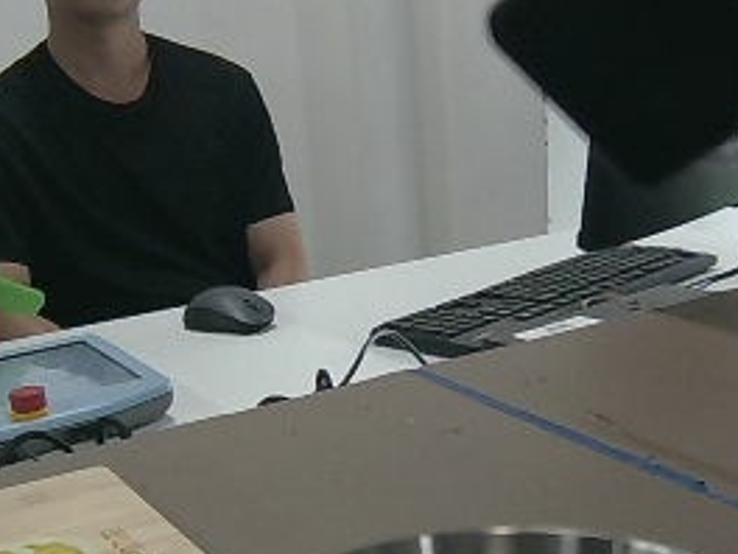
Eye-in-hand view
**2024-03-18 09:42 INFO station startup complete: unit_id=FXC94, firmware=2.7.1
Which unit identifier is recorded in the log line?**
FXC94

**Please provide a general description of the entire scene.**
A person in a black T-shirt is behind a white desk, on which a computer mouse and a keyboard rest. A blue-grey device with a red button is at the left, and a brown surface in the foreground holds part of a wooden board and a curved metallic rim. A dark, blurred object occupies the upper right corner.

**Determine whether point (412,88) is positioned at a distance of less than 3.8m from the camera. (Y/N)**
Y

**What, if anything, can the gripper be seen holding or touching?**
Nothing visible.

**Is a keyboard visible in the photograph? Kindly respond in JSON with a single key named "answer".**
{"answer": "yes"}

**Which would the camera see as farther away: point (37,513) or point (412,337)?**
Looks like point (412,337).

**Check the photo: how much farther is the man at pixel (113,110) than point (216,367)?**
My estimate is 0.55m.

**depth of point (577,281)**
1.39m, roughly.

